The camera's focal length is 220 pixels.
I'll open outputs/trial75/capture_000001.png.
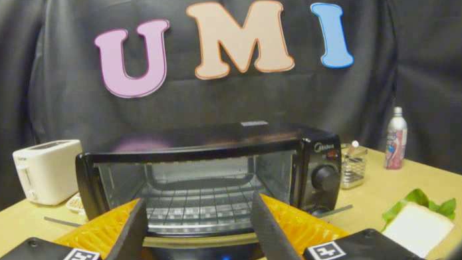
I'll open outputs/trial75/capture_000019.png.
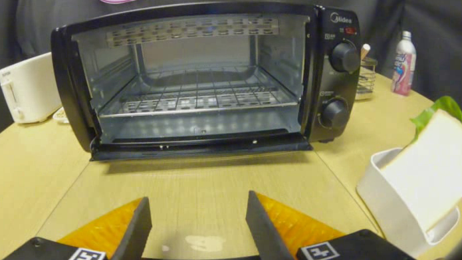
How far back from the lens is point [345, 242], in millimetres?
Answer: 74
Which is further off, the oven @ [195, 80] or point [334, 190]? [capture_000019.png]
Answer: oven @ [195, 80]
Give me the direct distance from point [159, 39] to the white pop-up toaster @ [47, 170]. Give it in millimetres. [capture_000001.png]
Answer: 610
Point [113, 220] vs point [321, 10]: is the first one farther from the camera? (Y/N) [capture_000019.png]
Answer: N
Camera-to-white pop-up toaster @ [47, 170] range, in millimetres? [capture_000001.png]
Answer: 376
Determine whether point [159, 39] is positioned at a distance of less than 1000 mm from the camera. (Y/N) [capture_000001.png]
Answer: Y
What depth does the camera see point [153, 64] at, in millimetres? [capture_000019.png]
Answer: 404
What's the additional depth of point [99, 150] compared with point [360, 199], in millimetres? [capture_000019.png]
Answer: 32
